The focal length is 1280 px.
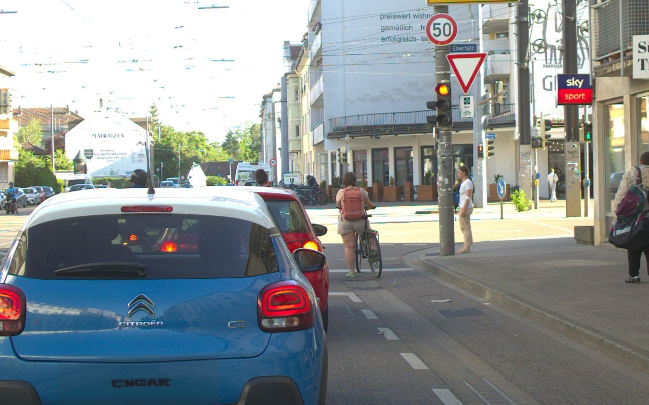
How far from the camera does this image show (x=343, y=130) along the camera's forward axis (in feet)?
243

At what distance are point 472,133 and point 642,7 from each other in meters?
49.5

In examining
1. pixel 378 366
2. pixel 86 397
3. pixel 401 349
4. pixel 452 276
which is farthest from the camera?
pixel 452 276

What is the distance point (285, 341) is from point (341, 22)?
227 ft

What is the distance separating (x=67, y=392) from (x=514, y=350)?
645 centimetres

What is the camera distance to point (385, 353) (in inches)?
448

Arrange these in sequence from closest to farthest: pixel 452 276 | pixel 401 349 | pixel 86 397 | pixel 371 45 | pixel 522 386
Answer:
pixel 86 397
pixel 522 386
pixel 401 349
pixel 452 276
pixel 371 45

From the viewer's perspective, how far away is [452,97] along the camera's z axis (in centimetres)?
7427

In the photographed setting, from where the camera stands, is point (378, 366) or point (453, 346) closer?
point (378, 366)

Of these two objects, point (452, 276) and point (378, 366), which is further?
point (452, 276)

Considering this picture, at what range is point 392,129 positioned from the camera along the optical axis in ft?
224

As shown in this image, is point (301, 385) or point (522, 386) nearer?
point (301, 385)

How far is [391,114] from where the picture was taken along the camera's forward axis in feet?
243

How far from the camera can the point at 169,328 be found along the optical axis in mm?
5573

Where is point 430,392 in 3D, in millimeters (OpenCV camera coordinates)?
(767, 1374, 9263)

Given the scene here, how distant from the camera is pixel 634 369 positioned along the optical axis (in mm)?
10088

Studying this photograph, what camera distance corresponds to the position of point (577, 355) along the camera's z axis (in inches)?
432

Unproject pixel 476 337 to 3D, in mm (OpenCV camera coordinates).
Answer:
(1478, 1306, 12400)

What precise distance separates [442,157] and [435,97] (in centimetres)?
549

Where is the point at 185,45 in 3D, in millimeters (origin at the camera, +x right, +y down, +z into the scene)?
(-4253, -4773, 39112)

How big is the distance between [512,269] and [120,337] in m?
13.9

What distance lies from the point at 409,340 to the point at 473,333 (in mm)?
747

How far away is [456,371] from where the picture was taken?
1043 cm
